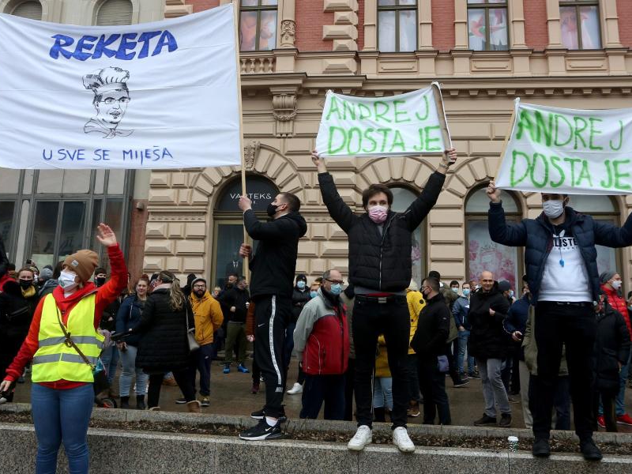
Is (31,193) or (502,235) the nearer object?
(502,235)

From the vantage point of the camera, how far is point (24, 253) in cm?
1534

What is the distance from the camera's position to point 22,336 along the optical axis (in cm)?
654

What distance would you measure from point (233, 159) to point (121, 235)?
10.3 m

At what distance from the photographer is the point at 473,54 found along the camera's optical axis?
15.0 m

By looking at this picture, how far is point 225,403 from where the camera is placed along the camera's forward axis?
26.8 ft

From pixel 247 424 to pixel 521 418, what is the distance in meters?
4.52

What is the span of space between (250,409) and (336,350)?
2551mm

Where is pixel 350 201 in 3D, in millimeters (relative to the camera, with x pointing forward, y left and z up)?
(14125, -917, 967)

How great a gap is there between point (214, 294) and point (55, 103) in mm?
7085

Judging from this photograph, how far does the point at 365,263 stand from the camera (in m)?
4.62

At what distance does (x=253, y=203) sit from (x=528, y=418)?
994 centimetres

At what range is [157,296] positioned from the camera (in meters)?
6.96

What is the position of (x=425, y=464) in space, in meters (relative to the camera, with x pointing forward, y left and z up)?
(4.15, -0.86, -1.79)

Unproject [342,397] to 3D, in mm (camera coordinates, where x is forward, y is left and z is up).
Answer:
(6054, -302, -1857)

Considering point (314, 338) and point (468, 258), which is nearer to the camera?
point (314, 338)

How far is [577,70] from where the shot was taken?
14.7 m

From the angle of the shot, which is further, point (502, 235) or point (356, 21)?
point (356, 21)

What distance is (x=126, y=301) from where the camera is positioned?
811cm

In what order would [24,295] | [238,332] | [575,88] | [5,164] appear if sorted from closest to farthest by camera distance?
[5,164] < [24,295] < [238,332] < [575,88]

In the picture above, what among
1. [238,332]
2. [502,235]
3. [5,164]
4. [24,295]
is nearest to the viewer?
[502,235]

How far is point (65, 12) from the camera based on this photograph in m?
16.9

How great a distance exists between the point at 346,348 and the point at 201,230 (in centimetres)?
934
